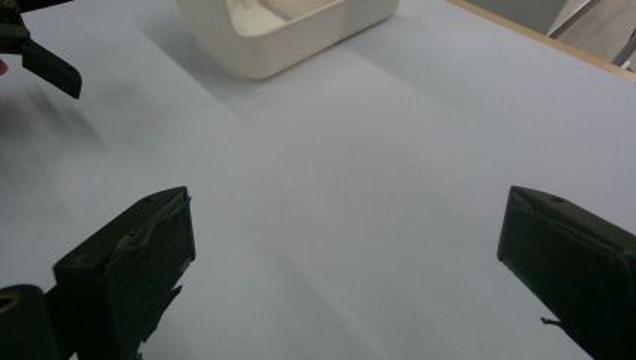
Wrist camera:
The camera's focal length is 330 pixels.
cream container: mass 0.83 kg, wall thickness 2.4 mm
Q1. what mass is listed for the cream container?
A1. The listed mass is 0.83 kg.

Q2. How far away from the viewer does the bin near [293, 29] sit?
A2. I'd say 27.6 centimeters.

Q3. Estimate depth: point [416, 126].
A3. Its depth is about 27.7 centimeters.

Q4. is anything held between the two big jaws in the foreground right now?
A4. No, the gap between the jaws is empty.

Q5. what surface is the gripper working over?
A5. A plain, pale tabletop

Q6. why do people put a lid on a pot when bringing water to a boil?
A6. The lid traps heat and steam, so the water boils sooner.

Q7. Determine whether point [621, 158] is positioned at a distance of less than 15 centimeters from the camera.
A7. no

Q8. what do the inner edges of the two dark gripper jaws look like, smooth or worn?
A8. They look worn, with ragged, torn bits sticking out.

